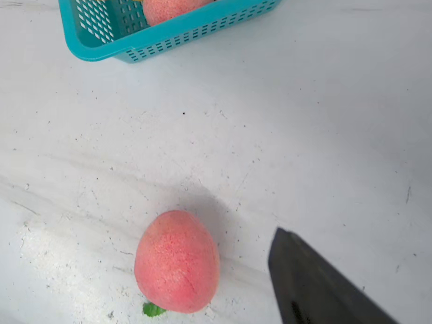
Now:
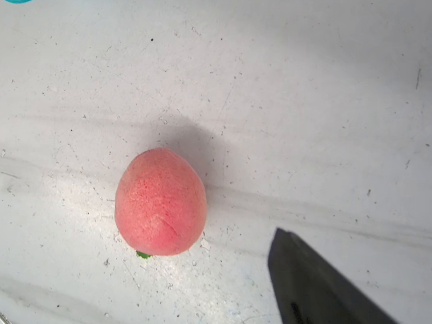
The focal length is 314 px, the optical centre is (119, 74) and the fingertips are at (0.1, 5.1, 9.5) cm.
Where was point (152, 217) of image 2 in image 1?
[174, 271]
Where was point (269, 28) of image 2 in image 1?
[285, 125]
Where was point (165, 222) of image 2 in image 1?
[186, 278]
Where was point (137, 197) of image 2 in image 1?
[162, 250]
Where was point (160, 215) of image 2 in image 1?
[183, 270]
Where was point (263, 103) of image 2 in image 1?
[275, 189]
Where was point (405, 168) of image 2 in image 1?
[395, 272]
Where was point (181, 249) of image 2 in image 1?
[195, 307]
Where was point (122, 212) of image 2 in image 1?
[145, 261]
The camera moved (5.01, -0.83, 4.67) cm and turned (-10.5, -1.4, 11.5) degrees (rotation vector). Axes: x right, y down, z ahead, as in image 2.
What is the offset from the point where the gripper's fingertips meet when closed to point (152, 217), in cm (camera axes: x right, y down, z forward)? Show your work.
Same point in image 1: (174, 271)
Lens distortion: small
Without the rotation = (174, 271) rotated by (10.5, 1.4, -11.5) degrees = (207, 186)
Shift in x = 207 - 152 = 55 px
Pixels from centre = 207 - 119 = 88 px
Depth = (focal length · move right - pixels from centre · move ahead) / shift = (314 · 5.01 - 88 · 4.67) / 55 = (1573.14 - 410.96) / 55 = 1162.18 / 55 = 21.1 cm
Right of the camera ≈ 2.2 cm
Down from the camera ≈ 9.0 cm
From the fingertips = (right, down, depth) - fingertips = (2.2, 9.0, 21.1) - (0.1, 5.1, 9.5) = (2.1, 3.9, 11.6) cm
Between the fingers? no
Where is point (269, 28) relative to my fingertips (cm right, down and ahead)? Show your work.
Same point in image 1: (285, 125)
Lens distortion: small
Without the rotation = (285, 125) rotated by (10.5, 1.4, -11.5) degrees = (296, 33)
Shift in x = 296 - 269 = 27 px
Pixels from centre = 296 - 119 = 177 px
Depth = (focal length · move right - pixels from centre · move ahead) / shift = (314 · 5.01 - 177 · 4.67) / 27 = (1573.14 - 826.59) / 27 = 746.55 / 27 = 27.6 cm
Right of the camera ≈ 13.2 cm
Down from the camera ≈ -3.7 cm
From the fingertips = (right, down, depth) - fingertips = (13.2, -3.7, 27.6) - (0.1, 5.1, 9.5) = (13.1, -8.8, 18.1) cm
Between the fingers? no
